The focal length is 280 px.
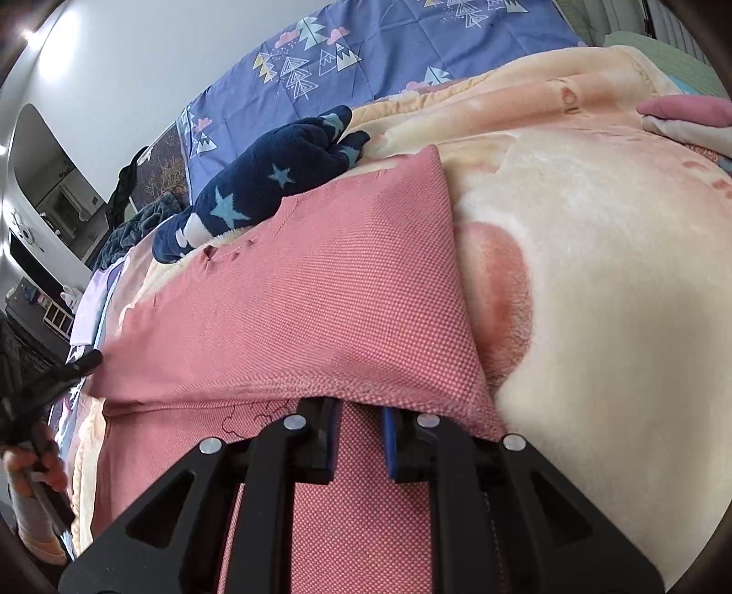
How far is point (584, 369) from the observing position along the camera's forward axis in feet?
0.227

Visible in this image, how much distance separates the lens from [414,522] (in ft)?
0.223

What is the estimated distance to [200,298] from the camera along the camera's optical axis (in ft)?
0.740

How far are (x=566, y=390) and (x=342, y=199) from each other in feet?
0.579

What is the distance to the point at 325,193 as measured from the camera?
22.1cm

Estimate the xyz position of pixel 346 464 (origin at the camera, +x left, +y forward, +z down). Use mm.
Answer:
(6, 88, 60)

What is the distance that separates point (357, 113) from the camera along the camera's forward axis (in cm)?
41.0

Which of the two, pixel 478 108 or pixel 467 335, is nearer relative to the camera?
pixel 467 335

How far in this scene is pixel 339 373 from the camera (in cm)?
9.9

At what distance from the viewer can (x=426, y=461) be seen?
65mm

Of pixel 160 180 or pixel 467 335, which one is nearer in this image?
pixel 467 335

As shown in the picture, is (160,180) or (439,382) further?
(160,180)

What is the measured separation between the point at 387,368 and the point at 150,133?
5.033 feet

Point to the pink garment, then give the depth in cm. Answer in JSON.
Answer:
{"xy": [320, 292], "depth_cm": 13.7}

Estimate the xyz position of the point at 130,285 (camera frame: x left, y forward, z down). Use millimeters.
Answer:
(624, 566, -33)

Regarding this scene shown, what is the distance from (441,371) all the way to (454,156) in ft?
0.547

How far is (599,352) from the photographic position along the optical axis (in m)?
0.069

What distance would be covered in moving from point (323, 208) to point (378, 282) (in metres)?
0.109

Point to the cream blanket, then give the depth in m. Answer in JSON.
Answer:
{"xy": [594, 273], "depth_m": 0.083}
